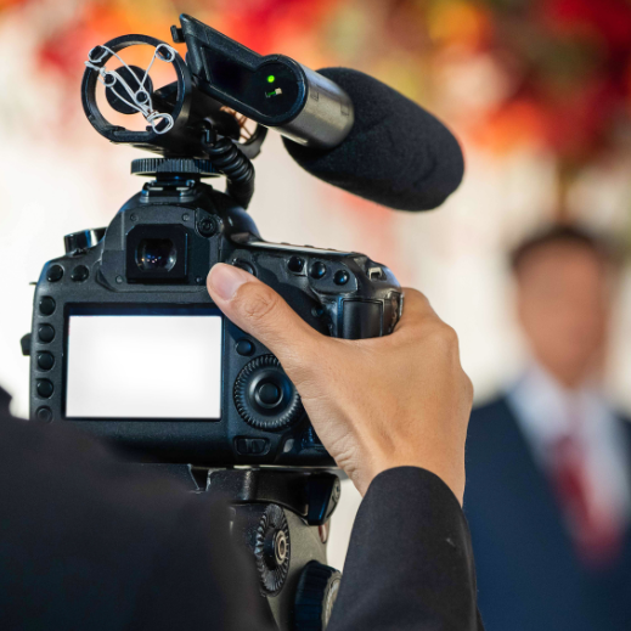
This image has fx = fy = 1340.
The black dslr camera at [165, 253] appears at a camera distance of 56.2 centimeters.
In this image, the depth of the black foam windscreen at [387, 148] is roughly 60.4 centimeters.
Out of the spot at [213, 61] and the spot at [103, 522], closest to the camera is the spot at [103, 522].
